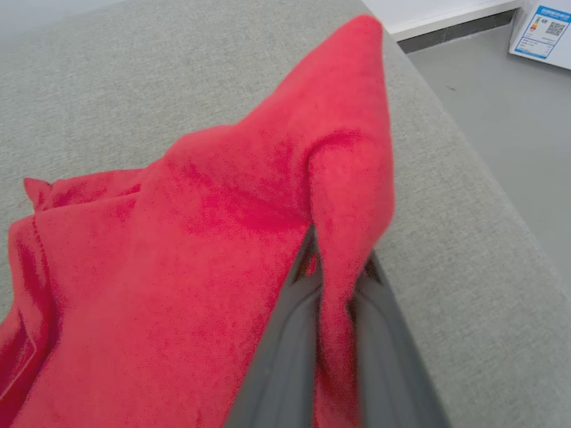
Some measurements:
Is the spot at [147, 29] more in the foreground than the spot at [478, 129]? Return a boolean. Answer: true
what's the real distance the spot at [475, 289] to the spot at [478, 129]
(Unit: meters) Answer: 0.586m
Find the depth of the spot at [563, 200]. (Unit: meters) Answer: 0.547m
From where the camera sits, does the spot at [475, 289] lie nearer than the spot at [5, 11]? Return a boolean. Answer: true
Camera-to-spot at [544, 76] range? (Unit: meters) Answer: 0.667m
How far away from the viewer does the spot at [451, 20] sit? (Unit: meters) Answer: 0.691m
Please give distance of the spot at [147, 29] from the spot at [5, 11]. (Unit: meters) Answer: 0.336m
